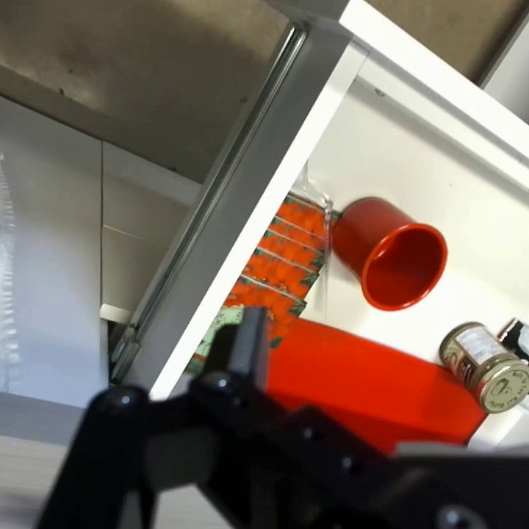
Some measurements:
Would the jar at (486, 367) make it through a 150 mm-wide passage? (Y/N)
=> Y.
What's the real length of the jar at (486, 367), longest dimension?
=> 112 mm.
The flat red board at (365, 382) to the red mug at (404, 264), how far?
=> 174 mm.
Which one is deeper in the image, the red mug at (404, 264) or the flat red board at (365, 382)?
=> The flat red board.
